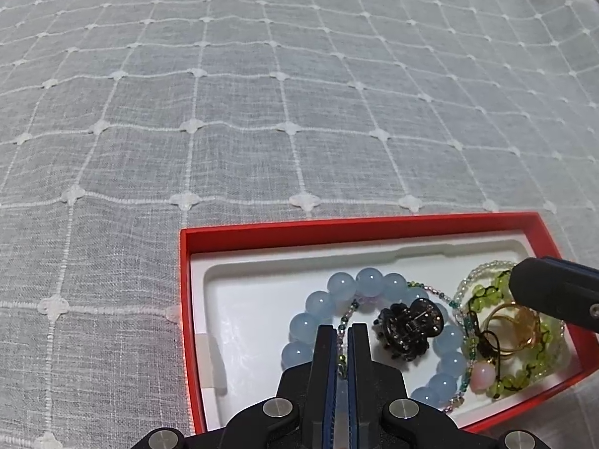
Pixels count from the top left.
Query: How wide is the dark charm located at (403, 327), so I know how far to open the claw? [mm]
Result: 25 mm
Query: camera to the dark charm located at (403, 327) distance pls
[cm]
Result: 13.3 cm
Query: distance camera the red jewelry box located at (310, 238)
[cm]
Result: 14.6 cm
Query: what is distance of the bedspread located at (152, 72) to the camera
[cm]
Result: 26.2 cm
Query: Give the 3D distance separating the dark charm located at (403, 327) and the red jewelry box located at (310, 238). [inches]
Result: 2.0 in
